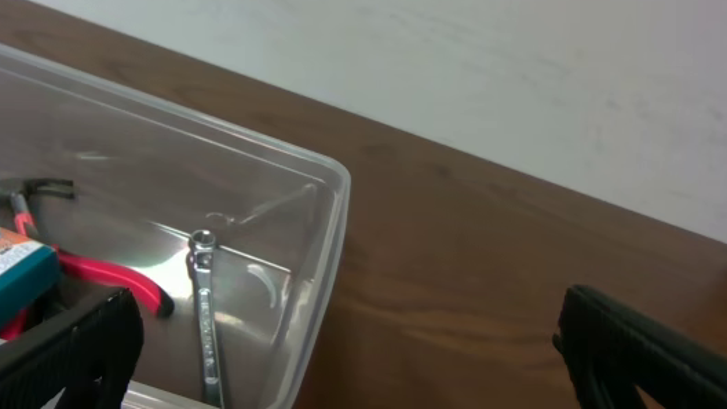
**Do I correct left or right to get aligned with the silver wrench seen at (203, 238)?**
left

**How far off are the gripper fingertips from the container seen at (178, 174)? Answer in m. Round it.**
0.25 m

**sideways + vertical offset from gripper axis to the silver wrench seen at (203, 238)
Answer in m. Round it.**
left 0.11 m; down 0.12 m

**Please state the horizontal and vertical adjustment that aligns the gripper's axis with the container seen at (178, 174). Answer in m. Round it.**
left 0.12 m; down 0.07 m

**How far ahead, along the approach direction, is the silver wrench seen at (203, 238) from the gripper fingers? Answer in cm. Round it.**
21 cm

